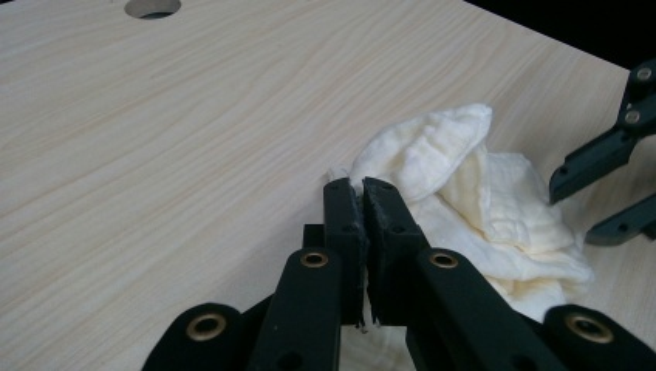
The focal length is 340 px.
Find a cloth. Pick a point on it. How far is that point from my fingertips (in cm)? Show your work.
Where the fingertips would meet: pixel (356, 207), depth ≈ 11.4 cm
Cloth: pixel (472, 189), depth ≈ 15.1 cm
Forward = object depth - fingertip depth = 15.1 - 11.4 = 3.7 cm
Right of the fingertips ≈ 5.6 cm
Down from the fingertips ≈ -0.6 cm
Straight-line distance = √(forward² + right² + down²) = √(3.7² + 5.6² + (-0.6)²) = 6.7 cm
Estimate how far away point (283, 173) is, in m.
0.207
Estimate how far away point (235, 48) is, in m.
0.282
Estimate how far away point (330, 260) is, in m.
0.073
